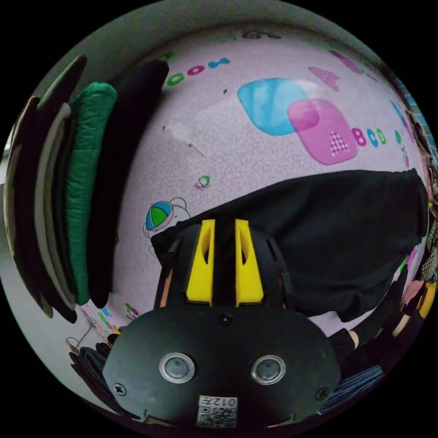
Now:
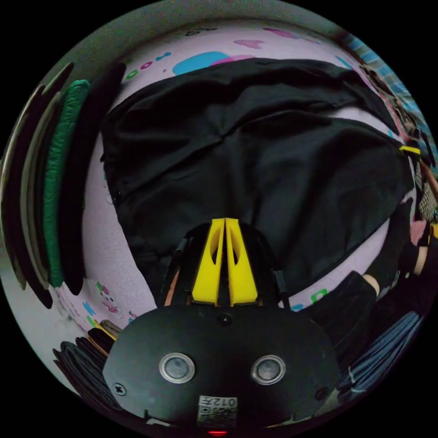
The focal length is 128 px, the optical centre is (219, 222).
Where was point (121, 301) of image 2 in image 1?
hidden
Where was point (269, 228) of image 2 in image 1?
[299, 308]
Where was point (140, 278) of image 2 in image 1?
hidden
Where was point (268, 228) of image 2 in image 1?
[298, 308]
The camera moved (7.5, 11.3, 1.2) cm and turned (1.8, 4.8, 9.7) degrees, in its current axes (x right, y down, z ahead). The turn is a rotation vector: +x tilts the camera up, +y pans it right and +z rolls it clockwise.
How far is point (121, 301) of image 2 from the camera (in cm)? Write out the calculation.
Same point in image 1: hidden, so can't triangulate
Depth by eye ≈ 20.2 cm
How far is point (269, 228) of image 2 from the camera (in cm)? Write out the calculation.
Same point in image 1: (299, 308)
Lens distortion: too large to triangulate
Depth by eye ≈ 14.9 cm
